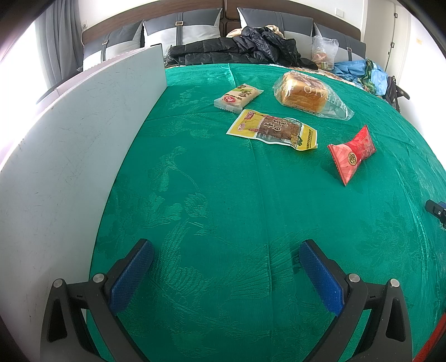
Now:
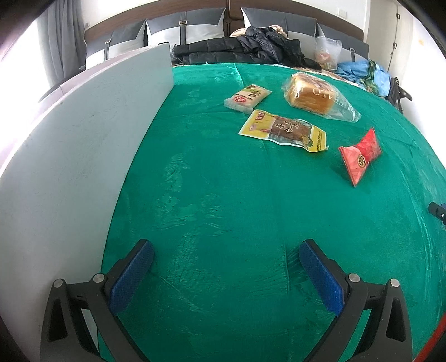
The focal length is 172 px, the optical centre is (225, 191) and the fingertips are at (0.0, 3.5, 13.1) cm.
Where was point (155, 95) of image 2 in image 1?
[149, 96]
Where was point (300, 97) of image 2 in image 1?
[291, 96]
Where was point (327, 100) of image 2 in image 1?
[318, 98]
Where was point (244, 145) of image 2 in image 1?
[232, 145]
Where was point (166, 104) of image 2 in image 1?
[158, 105]
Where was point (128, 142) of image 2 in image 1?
[121, 143]
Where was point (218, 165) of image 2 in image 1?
[204, 164]
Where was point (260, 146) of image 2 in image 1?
[247, 146]
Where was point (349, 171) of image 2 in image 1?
[339, 169]
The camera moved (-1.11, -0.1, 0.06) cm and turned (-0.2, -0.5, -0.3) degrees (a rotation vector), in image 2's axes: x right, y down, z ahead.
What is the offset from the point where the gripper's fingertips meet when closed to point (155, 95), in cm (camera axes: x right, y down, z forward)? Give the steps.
Same point in image 1: (149, 96)
Lens distortion: too large to triangulate
Depth ~ 20.8 cm
Right of the camera ~ -10.2 cm
Down from the camera ~ -13.9 cm
From the fingertips = (right, down, depth) - fingertips = (-10.2, -13.9, 20.8) - (0.0, 3.5, 13.1) = (-10.2, -17.4, 7.7) cm
Between the fingers? no
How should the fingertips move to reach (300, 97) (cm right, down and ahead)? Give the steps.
Same point in image 1: (291, 96)
Lens distortion: too large to triangulate
Depth ~ 21.4 cm
Right of the camera ~ 11.3 cm
Down from the camera ~ -14.2 cm
From the fingertips = (right, down, depth) - fingertips = (11.3, -14.2, 21.4) - (0.0, 3.5, 13.1) = (11.3, -17.7, 8.3) cm
Between the fingers? no
